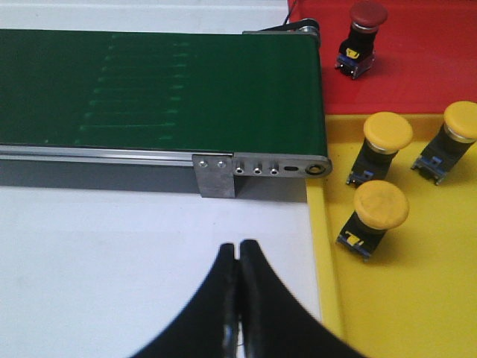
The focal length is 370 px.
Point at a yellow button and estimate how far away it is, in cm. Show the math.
Position in the image: (381, 205)
Edges: (354, 204), (408, 204)
Apparent size = 408 - 354 = 54 px
Actual size ≈ 3.7 cm
Depth = focal length × actual size / apparent size = 370 × 3.7 / 54 = 25.4 cm
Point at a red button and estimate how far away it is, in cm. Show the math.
Position in the image: (368, 14)
Edges: (350, 13), (387, 13)
Apparent size = 387 - 350 = 37 px
Actual size ≈ 3.6 cm
Depth = focal length × actual size / apparent size = 370 × 3.6 / 37 = 36.0 cm
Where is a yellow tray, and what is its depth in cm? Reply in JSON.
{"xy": [401, 303], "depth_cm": 29.6}
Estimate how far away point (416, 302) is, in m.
0.296
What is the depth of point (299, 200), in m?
0.354
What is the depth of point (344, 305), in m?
0.297
